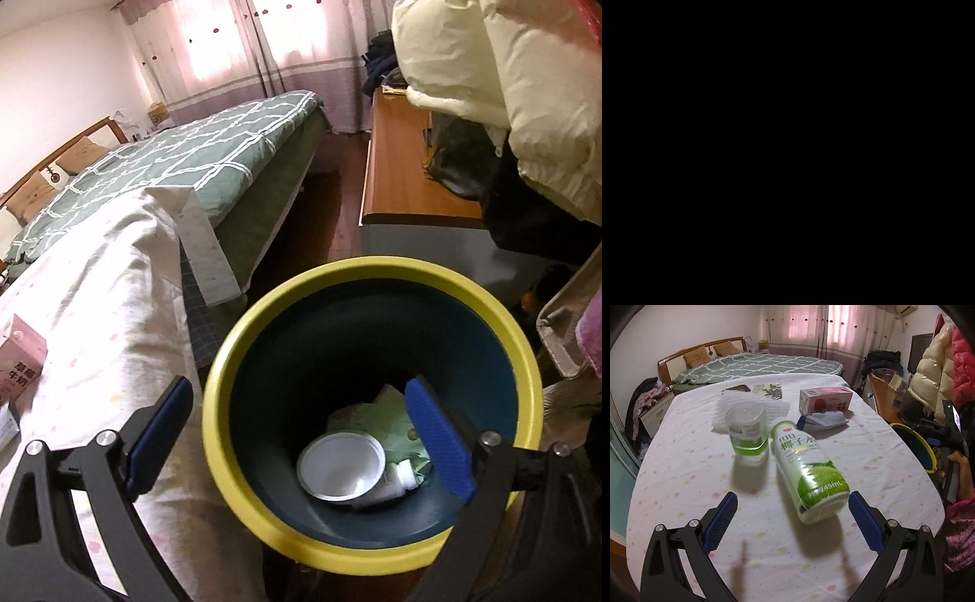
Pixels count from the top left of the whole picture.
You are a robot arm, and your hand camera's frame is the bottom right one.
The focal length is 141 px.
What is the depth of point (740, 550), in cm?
11.7
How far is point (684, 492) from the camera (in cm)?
15.3
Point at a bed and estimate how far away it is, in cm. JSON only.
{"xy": [758, 364], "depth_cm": 146.3}
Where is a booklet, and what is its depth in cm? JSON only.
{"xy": [767, 390], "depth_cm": 30.3}
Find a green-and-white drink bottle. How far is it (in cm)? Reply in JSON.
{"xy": [808, 470], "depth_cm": 12.0}
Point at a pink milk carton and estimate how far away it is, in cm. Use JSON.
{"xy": [824, 400], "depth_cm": 26.6}
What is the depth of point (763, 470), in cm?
19.0
